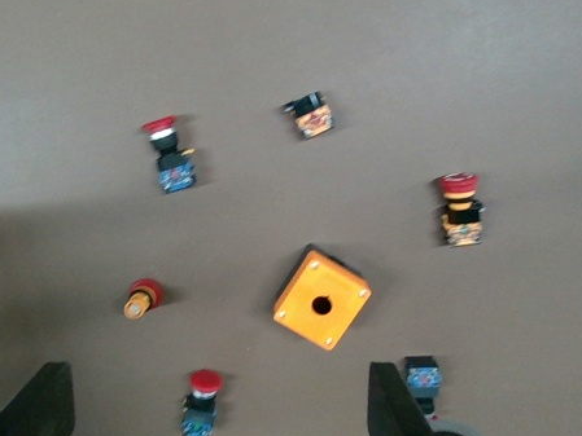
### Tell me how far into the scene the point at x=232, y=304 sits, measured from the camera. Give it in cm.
59.1 centimeters.

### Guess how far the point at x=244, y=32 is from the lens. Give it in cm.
52.3 centimeters.

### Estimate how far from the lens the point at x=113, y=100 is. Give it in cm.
53.7 centimeters.

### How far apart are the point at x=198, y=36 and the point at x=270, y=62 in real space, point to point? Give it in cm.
8.0 centimeters.

